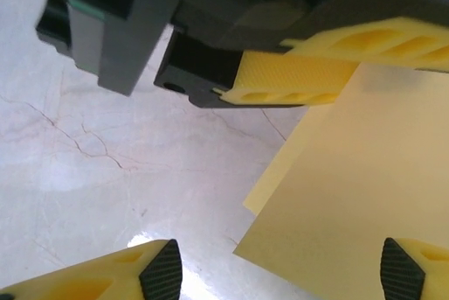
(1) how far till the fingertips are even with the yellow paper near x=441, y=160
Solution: Roughly 2.1in.
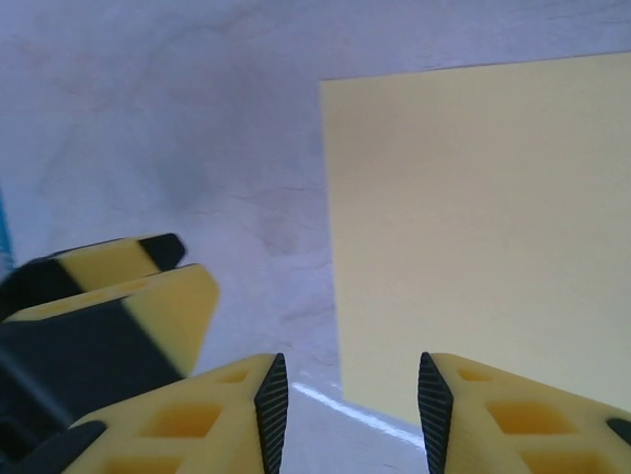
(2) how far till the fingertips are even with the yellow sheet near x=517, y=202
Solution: Roughly 4.2in.
